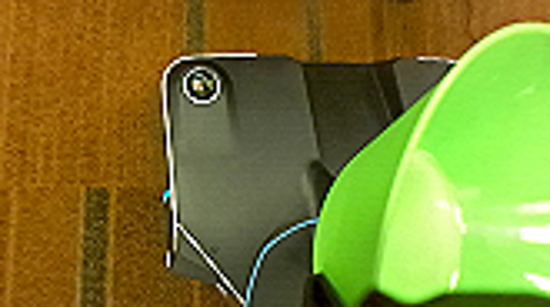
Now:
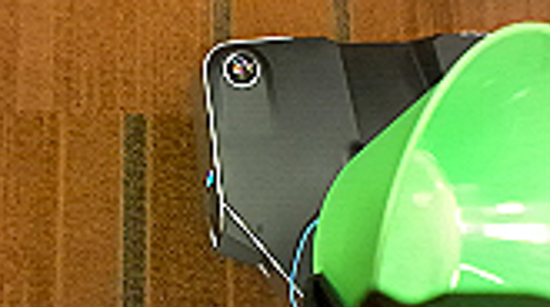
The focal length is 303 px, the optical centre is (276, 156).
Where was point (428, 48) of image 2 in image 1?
[388, 71]
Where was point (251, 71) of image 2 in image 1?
[211, 88]
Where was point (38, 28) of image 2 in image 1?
out of view
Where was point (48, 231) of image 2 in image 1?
out of view
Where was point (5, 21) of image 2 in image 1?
out of view
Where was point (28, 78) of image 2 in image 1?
out of view
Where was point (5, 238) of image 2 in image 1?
out of view
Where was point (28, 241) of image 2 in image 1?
out of view
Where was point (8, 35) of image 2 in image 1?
out of view
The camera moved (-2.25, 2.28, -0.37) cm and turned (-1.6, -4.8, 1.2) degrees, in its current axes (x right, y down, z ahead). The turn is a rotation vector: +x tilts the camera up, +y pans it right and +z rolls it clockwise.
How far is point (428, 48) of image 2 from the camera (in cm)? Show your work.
Match in image 1: (388, 71)
Lens distortion: small
With the camera's turn undone = (388, 71) rotated by (1.6, 4.8, -1.2) degrees = (417, 56)
Disparity in x = 417 - 428 = -11 px
Pixels from centre = 417 - 276 = 141 px
Depth = (focal length · move right - pixels from centre · move ahead) / disparity = (303 · (-2.25) - 141 · (-0.37)) / (-11) = (-681.75 - (-52.17)) / (-11) = -629.58 / (-11) = 57.2 cm
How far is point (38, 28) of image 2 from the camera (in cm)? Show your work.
Match in image 1: out of view, so can't triangulate
Depth ≈ 67.0 cm
